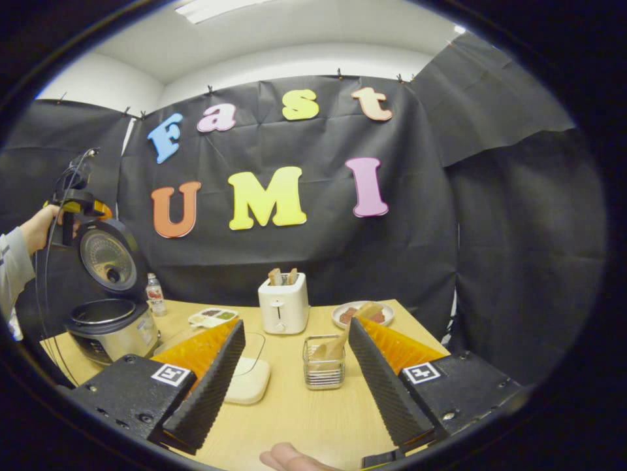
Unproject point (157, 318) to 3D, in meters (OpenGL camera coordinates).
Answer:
(-0.614, -0.376, -0.606)

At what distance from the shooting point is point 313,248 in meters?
0.939

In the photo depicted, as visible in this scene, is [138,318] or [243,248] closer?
[138,318]

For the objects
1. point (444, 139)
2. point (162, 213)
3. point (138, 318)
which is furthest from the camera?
point (162, 213)

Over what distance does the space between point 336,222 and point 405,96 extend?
0.992 m

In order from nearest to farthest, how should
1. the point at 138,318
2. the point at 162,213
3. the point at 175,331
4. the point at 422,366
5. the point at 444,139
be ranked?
the point at 422,366
the point at 138,318
the point at 175,331
the point at 444,139
the point at 162,213

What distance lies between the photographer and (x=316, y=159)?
3.161 ft

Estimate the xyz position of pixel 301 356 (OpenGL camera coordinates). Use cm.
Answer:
(-2.2, -33.7, -44.2)

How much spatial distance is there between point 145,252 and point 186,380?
118.8 centimetres

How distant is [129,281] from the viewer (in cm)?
39.4

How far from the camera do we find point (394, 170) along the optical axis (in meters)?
0.936

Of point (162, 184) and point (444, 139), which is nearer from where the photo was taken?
point (444, 139)

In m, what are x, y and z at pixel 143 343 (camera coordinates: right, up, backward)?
(-0.377, -0.279, -0.295)

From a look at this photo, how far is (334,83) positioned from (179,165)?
3.521 ft

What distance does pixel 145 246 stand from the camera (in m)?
0.877

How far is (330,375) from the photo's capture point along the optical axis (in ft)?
1.037

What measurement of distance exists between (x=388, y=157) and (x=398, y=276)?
65.4 cm

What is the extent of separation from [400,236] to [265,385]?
0.877 m

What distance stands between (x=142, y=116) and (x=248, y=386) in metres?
1.813

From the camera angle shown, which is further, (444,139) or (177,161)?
(177,161)

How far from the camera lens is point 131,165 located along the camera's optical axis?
868mm

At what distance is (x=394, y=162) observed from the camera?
0.930 m

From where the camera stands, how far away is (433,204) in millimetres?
918
